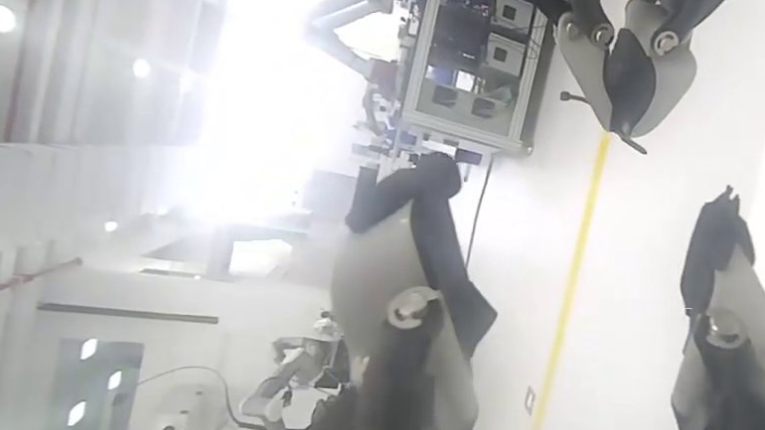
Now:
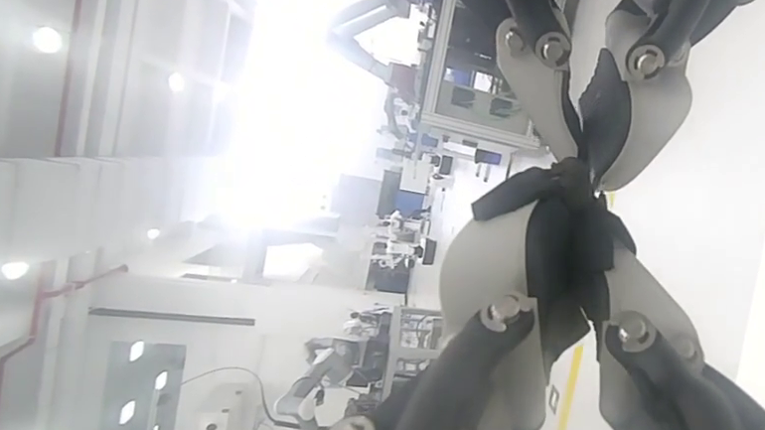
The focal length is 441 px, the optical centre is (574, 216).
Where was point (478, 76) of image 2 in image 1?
[460, 76]
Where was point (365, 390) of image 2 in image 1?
[334, 391]
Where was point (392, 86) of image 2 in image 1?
[372, 82]
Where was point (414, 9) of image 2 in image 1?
[397, 5]
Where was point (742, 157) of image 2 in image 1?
[720, 164]
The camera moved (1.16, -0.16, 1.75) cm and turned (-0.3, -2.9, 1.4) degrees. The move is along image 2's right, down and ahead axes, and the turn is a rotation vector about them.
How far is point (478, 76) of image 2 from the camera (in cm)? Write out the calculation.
Match in image 1: (460, 76)
Lens distortion: small
Corrected for the turn = (460, 76) rotated by (0.3, 2.9, -1.4) degrees = (480, 78)
Disparity in x = 480 - 478 = 2 px, too small to triangulate
Depth ≈ 324.6 cm
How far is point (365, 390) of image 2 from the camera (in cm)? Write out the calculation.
Match in image 1: (334, 391)
Lens distortion: small
Corrected for the turn = (334, 391) rotated by (0.3, 2.9, -1.4) degrees = (367, 389)
Disparity in x = 367 - 365 = 2 px, too small to triangulate
Depth ≈ 359.3 cm
